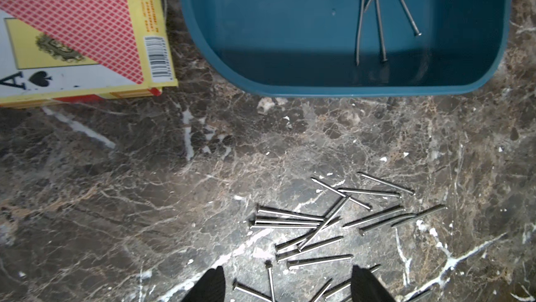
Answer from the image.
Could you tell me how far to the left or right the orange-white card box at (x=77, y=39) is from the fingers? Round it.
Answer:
14 cm left or so.
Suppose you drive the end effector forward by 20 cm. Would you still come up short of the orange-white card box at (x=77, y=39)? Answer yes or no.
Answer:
no
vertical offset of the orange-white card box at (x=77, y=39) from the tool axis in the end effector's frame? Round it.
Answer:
Move the gripper 9 cm up.
